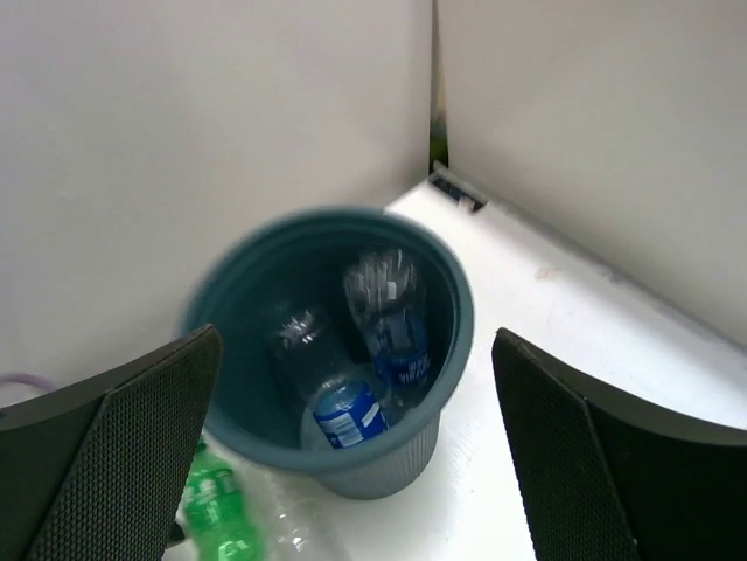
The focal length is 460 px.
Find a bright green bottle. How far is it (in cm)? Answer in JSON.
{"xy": [224, 537], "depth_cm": 44.4}
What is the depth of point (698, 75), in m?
0.407
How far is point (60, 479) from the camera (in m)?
0.075
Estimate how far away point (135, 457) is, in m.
0.099
